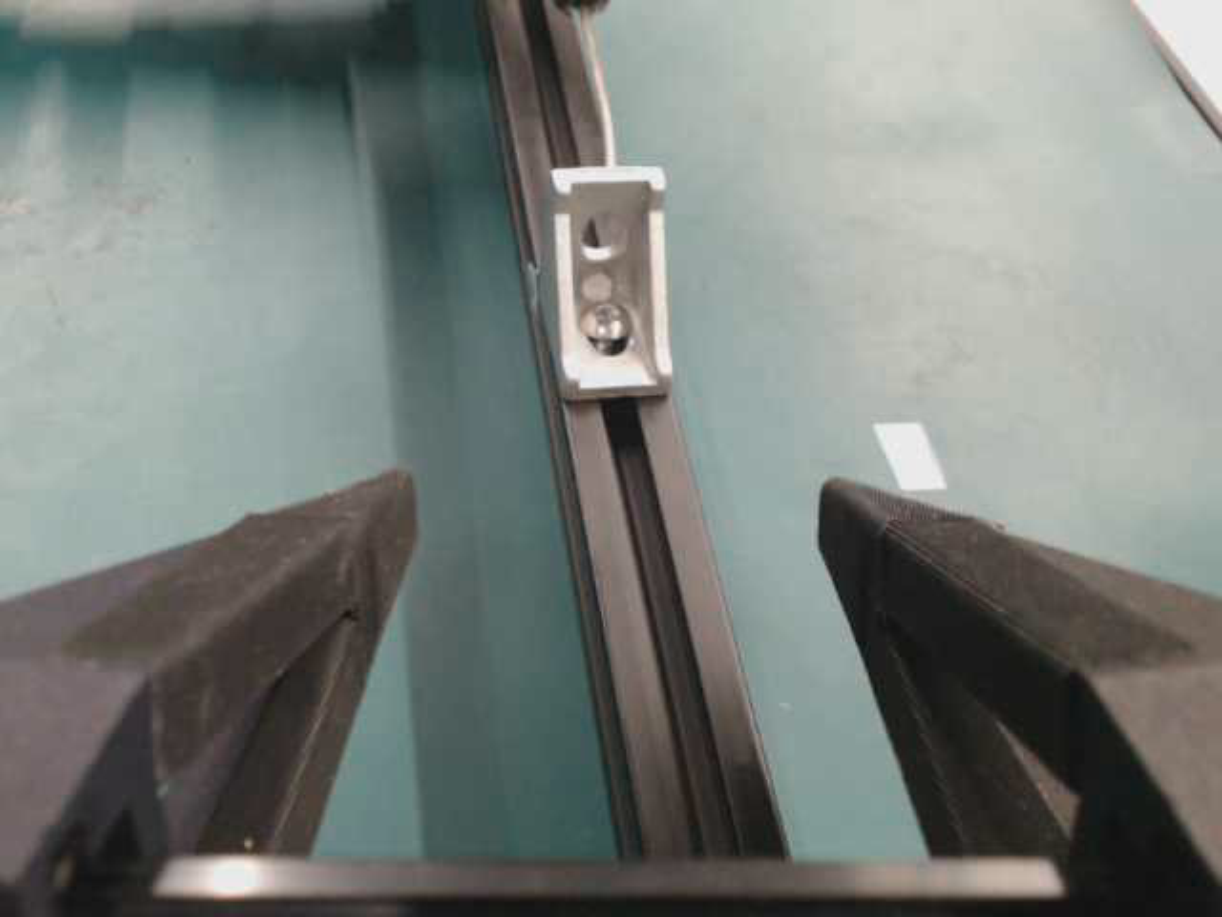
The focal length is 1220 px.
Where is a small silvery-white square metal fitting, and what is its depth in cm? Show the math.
Pixel: (604, 287)
Edge pixels: (601, 169), (610, 396)
Span in pixels = sqrt((610 - 601)^2 + (396 - 169)^2) = 227 px
Real span: about 3.7 cm
Depth = focal length * real span / span in pixels = 1220 * 3.7 / 227 = 19.9 cm
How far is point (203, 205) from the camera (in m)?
0.28
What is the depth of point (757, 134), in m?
0.32
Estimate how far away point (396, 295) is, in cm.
26.5
